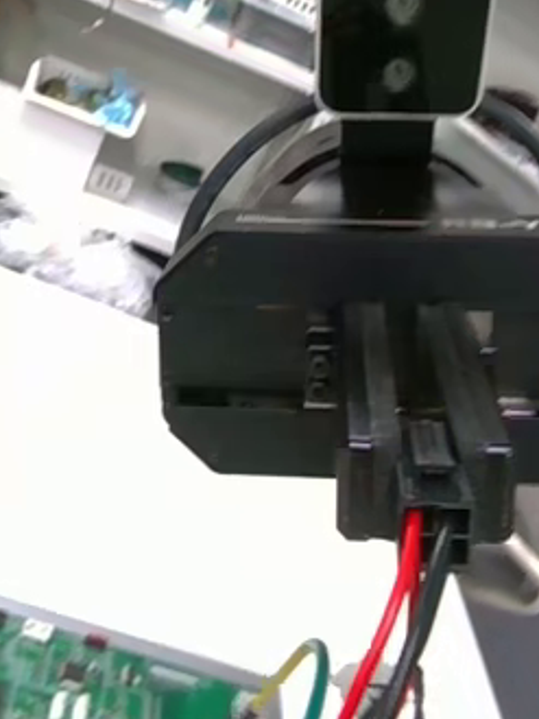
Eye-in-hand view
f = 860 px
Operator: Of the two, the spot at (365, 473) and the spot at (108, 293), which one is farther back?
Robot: the spot at (108, 293)
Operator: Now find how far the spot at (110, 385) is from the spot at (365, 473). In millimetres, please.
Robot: 746 millimetres
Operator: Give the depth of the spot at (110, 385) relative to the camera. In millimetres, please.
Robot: 881 millimetres
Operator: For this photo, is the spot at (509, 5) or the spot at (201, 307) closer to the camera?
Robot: the spot at (201, 307)
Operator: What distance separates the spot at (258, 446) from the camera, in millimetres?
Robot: 226 millimetres
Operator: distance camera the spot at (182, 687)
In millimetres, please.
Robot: 418 millimetres
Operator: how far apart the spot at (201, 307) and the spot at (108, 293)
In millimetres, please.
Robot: 2316 millimetres
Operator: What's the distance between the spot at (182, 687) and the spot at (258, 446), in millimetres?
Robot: 233 millimetres
